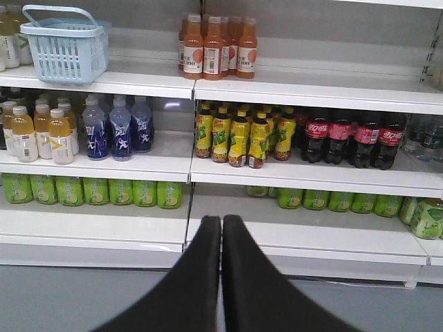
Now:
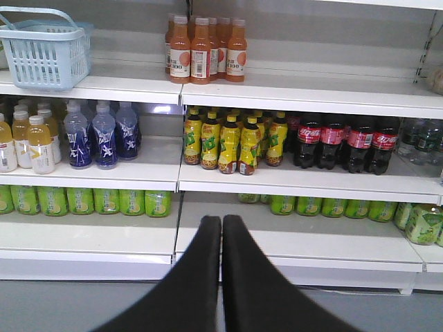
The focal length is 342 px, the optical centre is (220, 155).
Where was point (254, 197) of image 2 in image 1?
[262, 191]
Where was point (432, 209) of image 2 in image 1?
[438, 204]
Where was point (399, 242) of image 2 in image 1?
[404, 236]
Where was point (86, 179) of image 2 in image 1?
[102, 170]
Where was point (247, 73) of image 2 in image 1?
[257, 70]
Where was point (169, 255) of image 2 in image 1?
[181, 244]
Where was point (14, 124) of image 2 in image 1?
[36, 116]
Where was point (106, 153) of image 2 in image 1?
[121, 145]
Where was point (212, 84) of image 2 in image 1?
[224, 80]
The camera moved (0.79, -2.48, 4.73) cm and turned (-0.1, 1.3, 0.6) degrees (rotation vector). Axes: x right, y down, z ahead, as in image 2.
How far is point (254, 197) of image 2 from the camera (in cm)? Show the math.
Match in image 1: (262, 191)
Lens distortion: small
Corrected for the turn = (262, 191) rotated by (0.1, -1.3, -0.6) degrees = (255, 190)
Disparity in y = 190 − 197 = -7 px, too small to triangulate
Depth ≈ 147.1 cm
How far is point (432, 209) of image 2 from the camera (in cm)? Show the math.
Match in image 1: (438, 204)
Lens distortion: small
Corrected for the turn = (438, 204) rotated by (0.1, -1.3, -0.6) degrees = (428, 200)
Disparity in y = 200 − 209 = -9 px, too small to triangulate
Depth ≈ 126.2 cm
